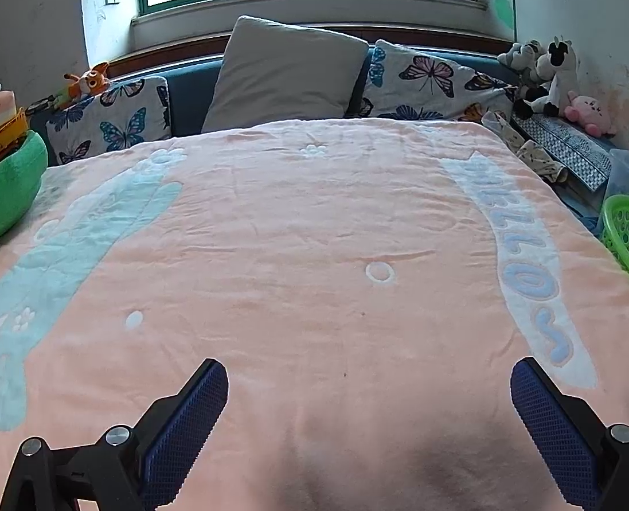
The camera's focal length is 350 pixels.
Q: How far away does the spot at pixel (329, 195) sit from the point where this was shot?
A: 16.2 inches
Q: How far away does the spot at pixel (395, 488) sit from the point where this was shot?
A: 6.6 inches
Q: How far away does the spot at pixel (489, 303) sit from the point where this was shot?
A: 10.6 inches
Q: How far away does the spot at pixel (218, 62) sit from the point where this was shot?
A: 45.6 inches
